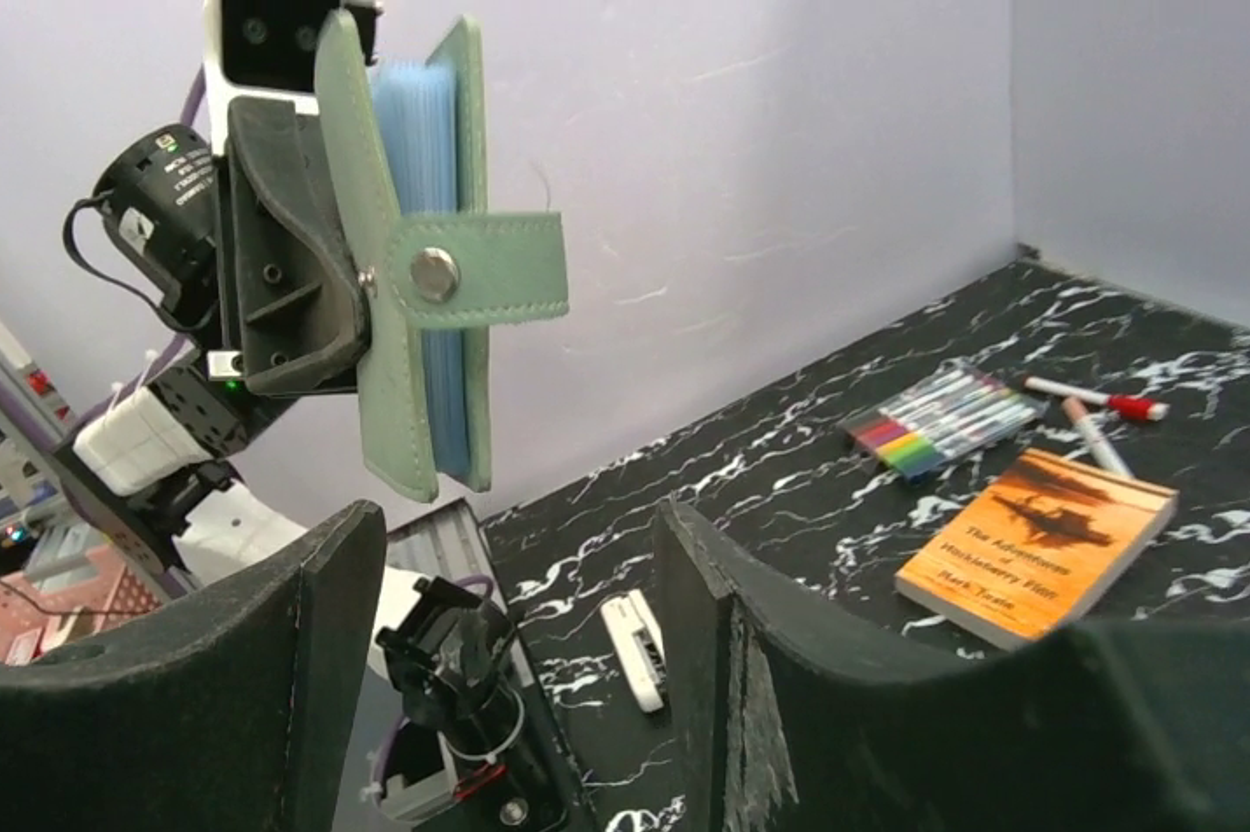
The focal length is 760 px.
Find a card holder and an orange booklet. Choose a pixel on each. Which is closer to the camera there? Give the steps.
Card holder: pixel (464, 270), depth ≈ 14.7 cm
Orange booklet: pixel (1041, 542), depth ≈ 54.7 cm
Comparison: 14.7 < 54.7
Closer: card holder
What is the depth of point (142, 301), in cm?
66.9
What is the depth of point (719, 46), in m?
0.709
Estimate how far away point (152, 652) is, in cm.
7.3
